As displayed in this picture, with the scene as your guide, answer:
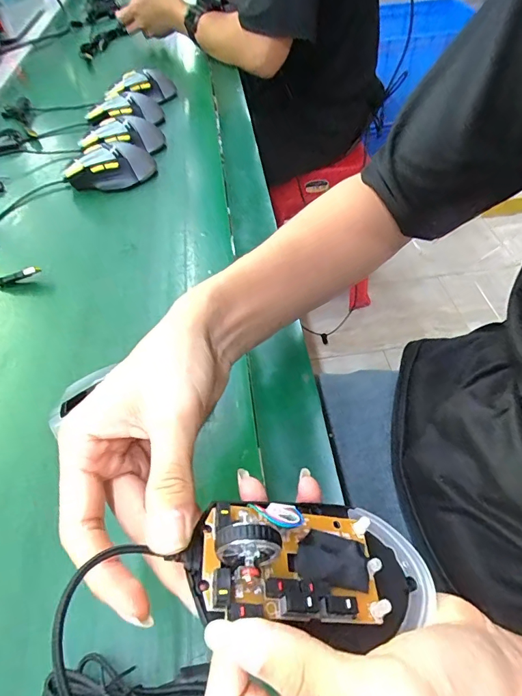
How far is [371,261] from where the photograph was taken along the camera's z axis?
345mm

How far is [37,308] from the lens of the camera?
0.411 m

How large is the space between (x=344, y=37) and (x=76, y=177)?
0.624 metres

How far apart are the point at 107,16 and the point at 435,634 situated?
1.309 metres

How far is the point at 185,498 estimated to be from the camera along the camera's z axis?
174 mm

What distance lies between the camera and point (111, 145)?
0.534 metres

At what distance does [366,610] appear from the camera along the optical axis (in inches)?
7.08

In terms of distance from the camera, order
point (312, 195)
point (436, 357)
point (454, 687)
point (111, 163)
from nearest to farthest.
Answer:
1. point (454, 687)
2. point (436, 357)
3. point (111, 163)
4. point (312, 195)

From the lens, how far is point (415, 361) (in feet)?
1.306

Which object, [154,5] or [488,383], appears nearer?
[488,383]

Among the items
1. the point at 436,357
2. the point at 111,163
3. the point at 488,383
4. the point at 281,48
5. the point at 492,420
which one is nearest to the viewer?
the point at 492,420

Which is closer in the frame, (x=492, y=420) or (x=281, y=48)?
(x=492, y=420)

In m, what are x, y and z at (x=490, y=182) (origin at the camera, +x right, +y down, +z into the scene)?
(0.166, -0.120, 0.301)

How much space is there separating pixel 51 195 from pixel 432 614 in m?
0.590

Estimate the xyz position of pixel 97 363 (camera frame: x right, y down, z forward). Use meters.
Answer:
(-0.144, 0.014, 0.366)

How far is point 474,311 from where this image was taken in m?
1.305

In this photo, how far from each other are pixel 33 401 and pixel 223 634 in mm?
266

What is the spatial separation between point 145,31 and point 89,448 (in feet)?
3.301

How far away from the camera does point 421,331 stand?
1314mm

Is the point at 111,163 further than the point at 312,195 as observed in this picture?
No

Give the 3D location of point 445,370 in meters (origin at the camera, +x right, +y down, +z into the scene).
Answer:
(0.165, 0.020, 0.373)

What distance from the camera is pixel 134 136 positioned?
22.90 inches

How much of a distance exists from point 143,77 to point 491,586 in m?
0.804
